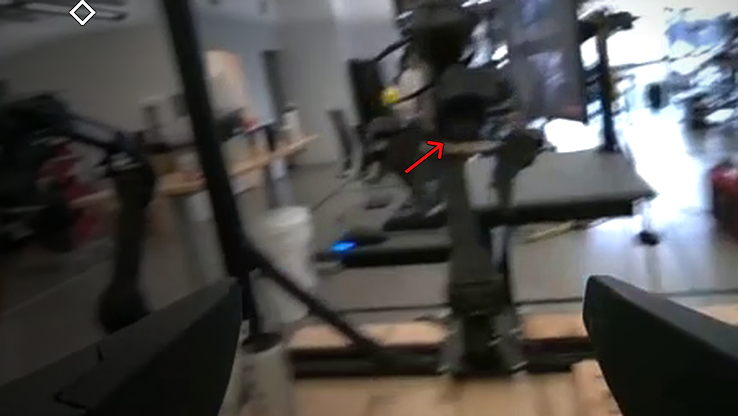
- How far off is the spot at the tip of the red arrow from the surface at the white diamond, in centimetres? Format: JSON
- {"value_cm": 546.3}
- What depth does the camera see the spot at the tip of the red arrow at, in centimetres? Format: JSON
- {"value_cm": 54.4}
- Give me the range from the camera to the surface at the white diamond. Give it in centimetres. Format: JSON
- {"value_cm": 491.8}
